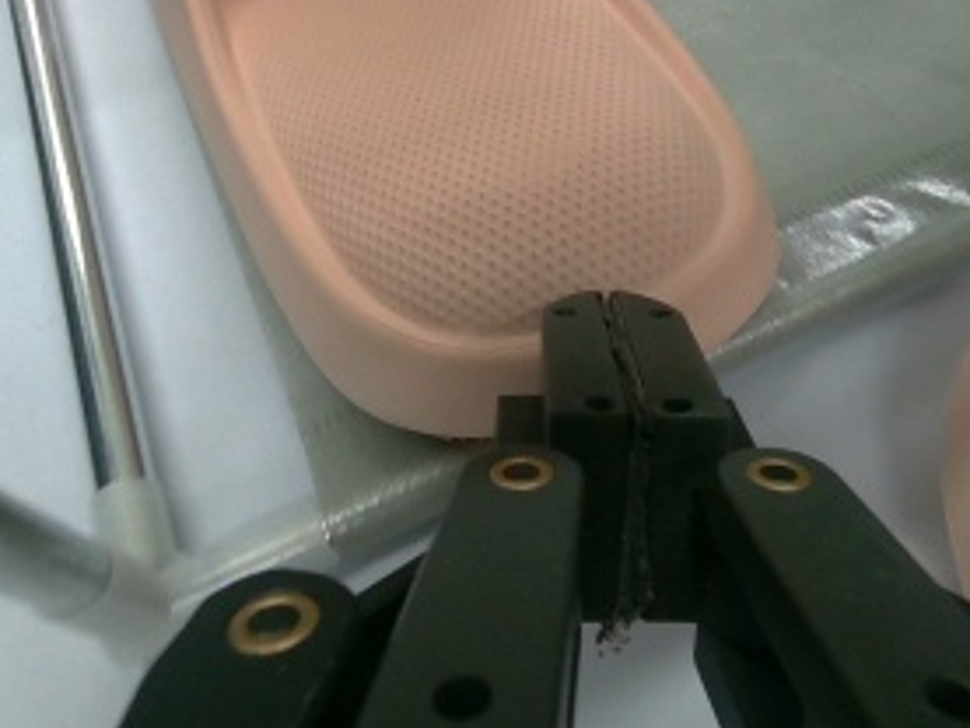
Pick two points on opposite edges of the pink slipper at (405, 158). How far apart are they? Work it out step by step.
True size ≈ 8.6 cm
Endpoints: (241, 221), (686, 52)
Size in the image = √((686 - 241)² + (221 - 52)²) = 476 px
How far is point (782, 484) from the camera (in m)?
0.074
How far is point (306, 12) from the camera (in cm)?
14.9
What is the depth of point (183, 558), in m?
0.123
